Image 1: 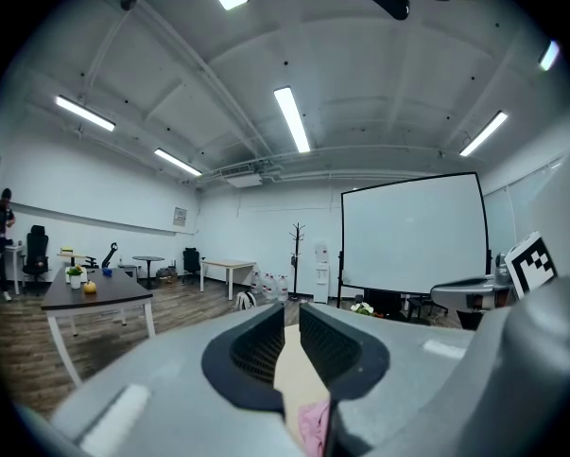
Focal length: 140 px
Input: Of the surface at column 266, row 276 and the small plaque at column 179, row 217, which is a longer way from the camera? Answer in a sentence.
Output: Out of the surface at column 266, row 276 and the small plaque at column 179, row 217, the one further from the camera is the small plaque at column 179, row 217.
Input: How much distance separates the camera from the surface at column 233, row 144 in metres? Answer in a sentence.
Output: Along the camera's viewing axis, the surface at column 233, row 144 is 2.81 m out.
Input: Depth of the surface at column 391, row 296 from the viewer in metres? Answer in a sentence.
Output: The distance from the camera to the surface at column 391, row 296 is 1.28 m.
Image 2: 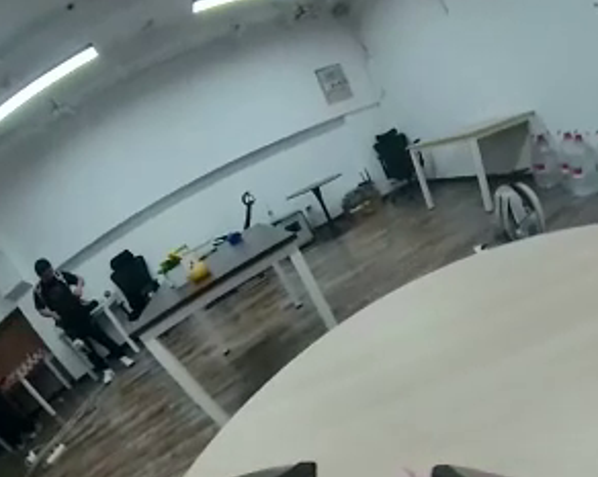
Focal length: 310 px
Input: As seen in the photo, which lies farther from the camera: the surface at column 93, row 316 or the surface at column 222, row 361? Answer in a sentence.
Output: Ranking the surface at column 93, row 316 and the surface at column 222, row 361 by depth, the farther comes out as the surface at column 93, row 316.
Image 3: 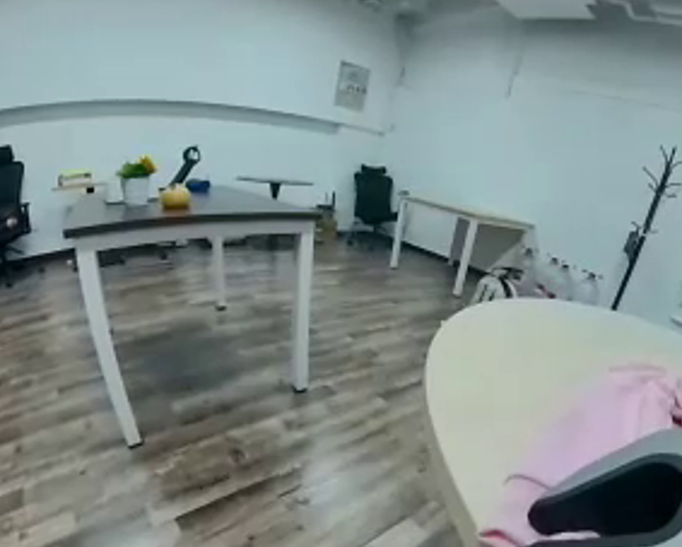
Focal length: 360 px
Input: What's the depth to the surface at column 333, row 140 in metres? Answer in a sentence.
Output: From the lens, the surface at column 333, row 140 is about 4.95 m away.
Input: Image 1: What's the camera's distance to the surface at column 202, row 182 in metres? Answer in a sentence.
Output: In camera coordinates, the surface at column 202, row 182 has a depth of 3.97 m.
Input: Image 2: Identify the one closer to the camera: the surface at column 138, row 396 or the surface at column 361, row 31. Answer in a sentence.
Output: Comparing how far the surface at column 138, row 396 and the surface at column 361, row 31 are from the camera, the nearer is the surface at column 138, row 396.
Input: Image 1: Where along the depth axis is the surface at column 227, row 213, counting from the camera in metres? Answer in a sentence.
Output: The range from the camera to the surface at column 227, row 213 is 4.19 m.
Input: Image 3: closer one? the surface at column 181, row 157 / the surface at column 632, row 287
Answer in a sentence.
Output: Of the surface at column 181, row 157 and the surface at column 632, row 287, the one in front from the camera's view is the surface at column 632, row 287.
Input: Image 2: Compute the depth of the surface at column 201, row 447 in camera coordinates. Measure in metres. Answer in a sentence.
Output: The surface at column 201, row 447 appears at a camera distance of 1.45 m.
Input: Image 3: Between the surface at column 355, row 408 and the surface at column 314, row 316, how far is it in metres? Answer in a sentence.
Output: The actual distance between the surface at column 314, row 316 and the surface at column 355, row 408 is close to 1.03 m.
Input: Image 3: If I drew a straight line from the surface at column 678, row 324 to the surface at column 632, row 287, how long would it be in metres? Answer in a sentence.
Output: From the surface at column 678, row 324 to the surface at column 632, row 287 it is 0.52 m.
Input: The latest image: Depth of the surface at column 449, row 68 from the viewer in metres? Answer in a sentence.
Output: The distance between the lens and the surface at column 449, row 68 is 4.39 m.
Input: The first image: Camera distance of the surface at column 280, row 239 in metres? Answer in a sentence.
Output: The distance between the lens and the surface at column 280, row 239 is 3.45 m.
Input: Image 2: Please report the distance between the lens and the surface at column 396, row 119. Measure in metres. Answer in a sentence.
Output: The surface at column 396, row 119 appears at a camera distance of 4.67 m.
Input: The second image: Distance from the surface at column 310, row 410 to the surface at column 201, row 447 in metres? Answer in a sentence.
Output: From the surface at column 201, row 447 to the surface at column 310, row 410 it is 1.56 m.
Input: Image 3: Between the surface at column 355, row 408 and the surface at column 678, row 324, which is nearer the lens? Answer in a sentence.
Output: Between the surface at column 678, row 324 and the surface at column 355, row 408, the one closer to the camera is the surface at column 355, row 408.
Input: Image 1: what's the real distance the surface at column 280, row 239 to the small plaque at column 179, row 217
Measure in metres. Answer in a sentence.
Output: The 3D distance between the surface at column 280, row 239 and the small plaque at column 179, row 217 comes to 3.33 m.
